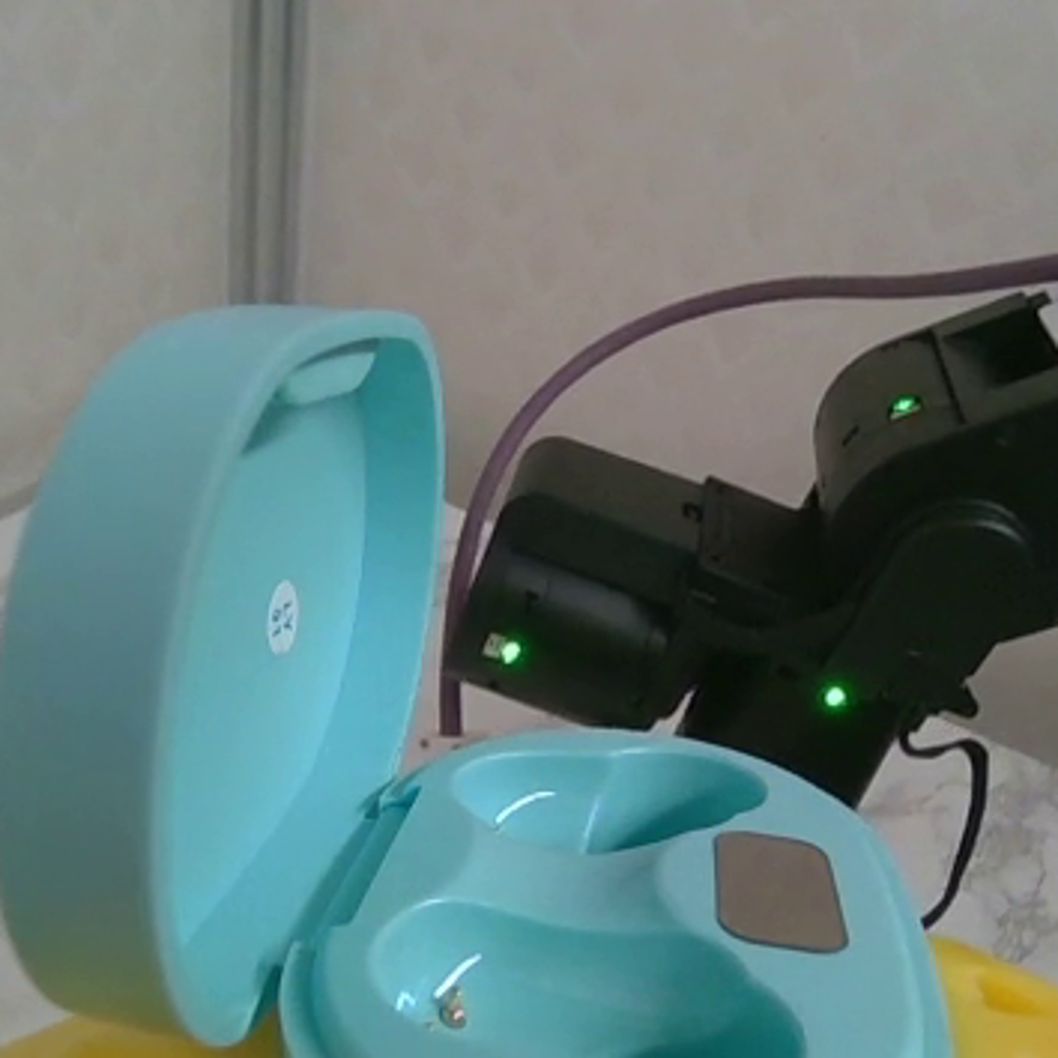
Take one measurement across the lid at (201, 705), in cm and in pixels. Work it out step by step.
Physical size ≈ 4.2 cm
Endpoints: (150, 1026), (265, 309)
Size in the image = √((265 − 150)² + (1026 − 309)²) = 726 px
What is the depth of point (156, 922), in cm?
6.0
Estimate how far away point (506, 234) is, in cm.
76.3
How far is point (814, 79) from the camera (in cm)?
64.1
